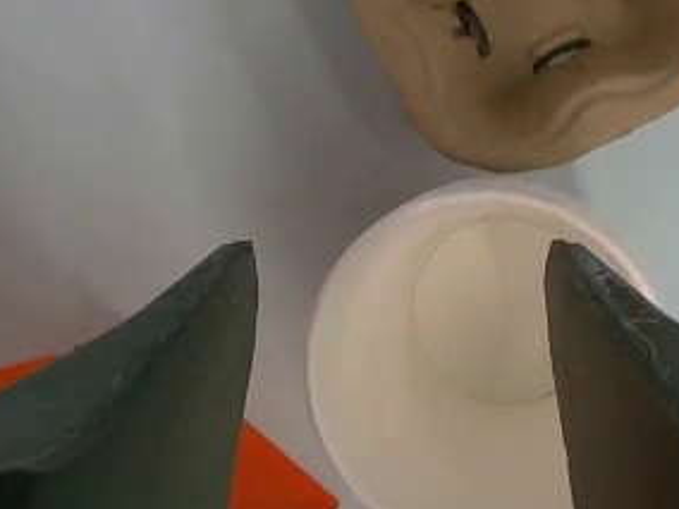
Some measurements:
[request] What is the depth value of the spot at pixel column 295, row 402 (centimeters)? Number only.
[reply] 37.3
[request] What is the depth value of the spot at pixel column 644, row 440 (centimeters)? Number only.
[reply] 9.1
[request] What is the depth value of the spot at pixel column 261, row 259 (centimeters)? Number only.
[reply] 37.0
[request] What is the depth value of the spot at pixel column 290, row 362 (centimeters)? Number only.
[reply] 37.1
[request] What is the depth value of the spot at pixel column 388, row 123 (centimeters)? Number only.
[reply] 35.2
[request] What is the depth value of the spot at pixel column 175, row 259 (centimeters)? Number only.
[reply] 37.9
